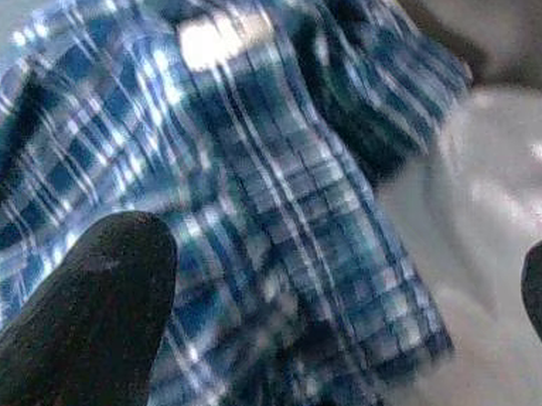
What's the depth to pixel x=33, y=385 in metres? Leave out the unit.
0.062

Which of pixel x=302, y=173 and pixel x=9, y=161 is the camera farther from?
pixel x=9, y=161

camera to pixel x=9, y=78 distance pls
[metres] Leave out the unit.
0.191

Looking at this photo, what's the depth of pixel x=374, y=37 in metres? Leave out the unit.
0.201

